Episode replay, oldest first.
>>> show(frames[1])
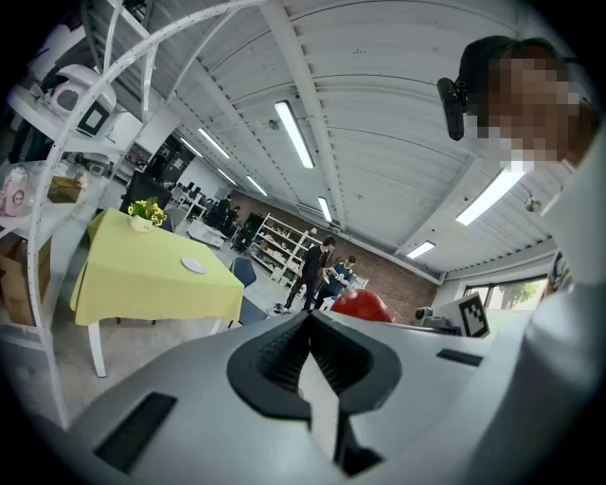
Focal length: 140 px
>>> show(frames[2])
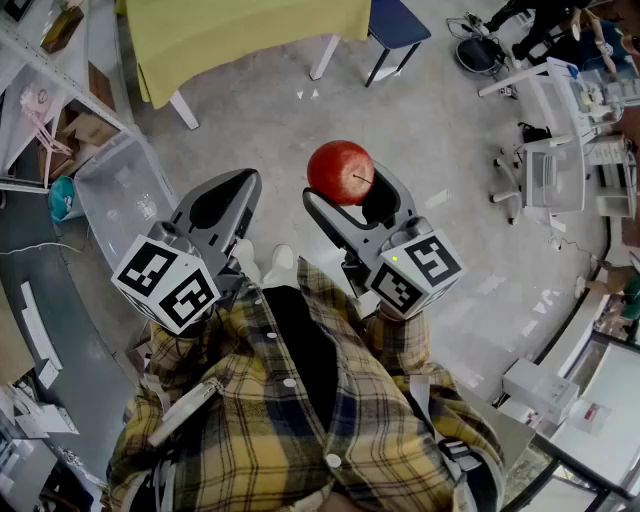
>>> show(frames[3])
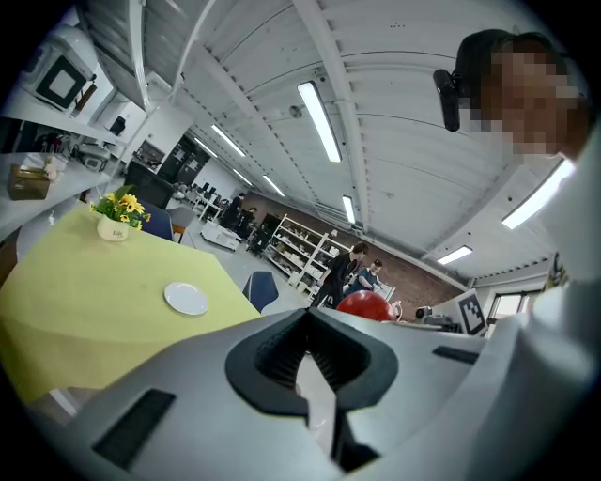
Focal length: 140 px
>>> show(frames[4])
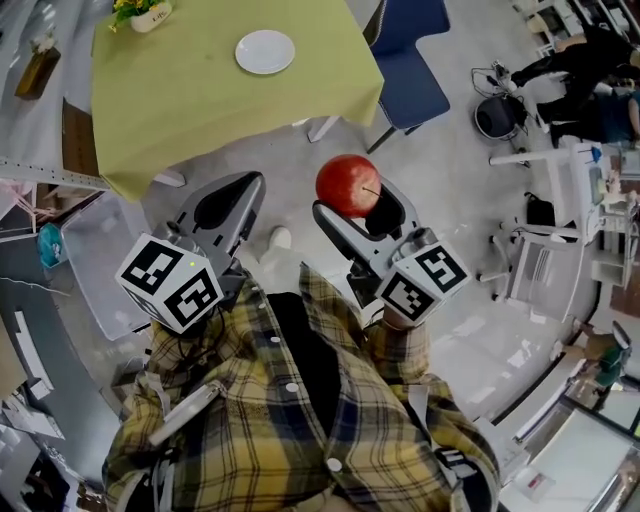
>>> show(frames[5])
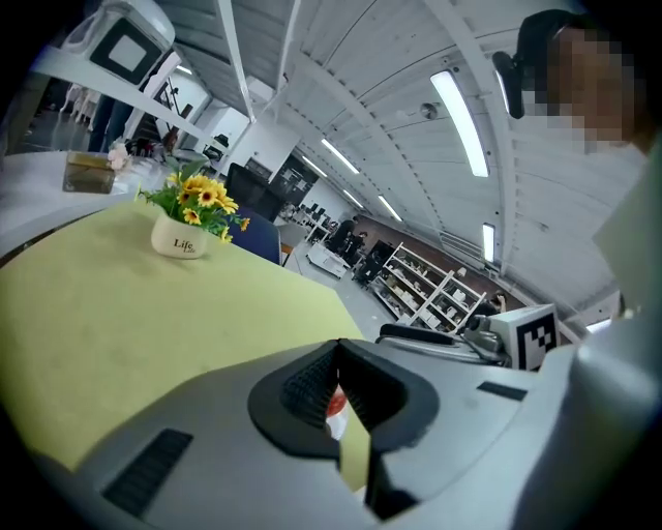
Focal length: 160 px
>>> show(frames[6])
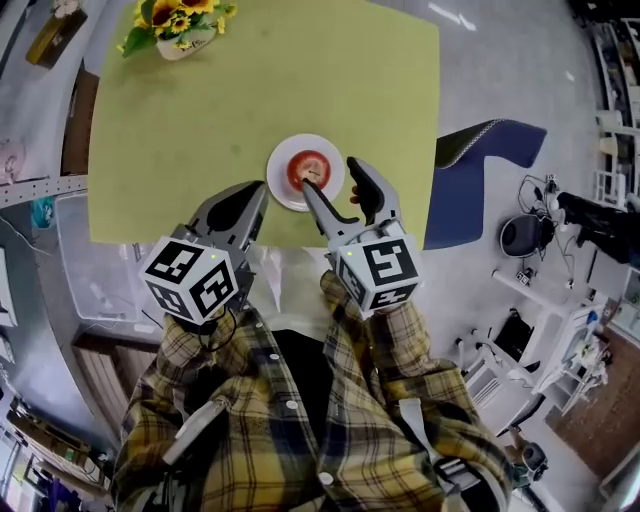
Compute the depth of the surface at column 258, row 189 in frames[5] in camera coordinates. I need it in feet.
Roughly 3.1 feet.
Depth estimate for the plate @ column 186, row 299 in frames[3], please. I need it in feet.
1.2 feet or so.
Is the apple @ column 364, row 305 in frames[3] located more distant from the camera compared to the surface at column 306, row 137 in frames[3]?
no
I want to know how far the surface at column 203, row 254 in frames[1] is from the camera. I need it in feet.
Roughly 3.1 feet from the viewpoint.
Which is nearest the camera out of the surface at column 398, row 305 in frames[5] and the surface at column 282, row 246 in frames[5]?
The surface at column 282, row 246 in frames[5], I think.
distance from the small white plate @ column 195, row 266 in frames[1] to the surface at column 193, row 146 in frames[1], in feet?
That's roughly 20.3 feet.
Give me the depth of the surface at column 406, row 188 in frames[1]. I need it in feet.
6.8 feet.
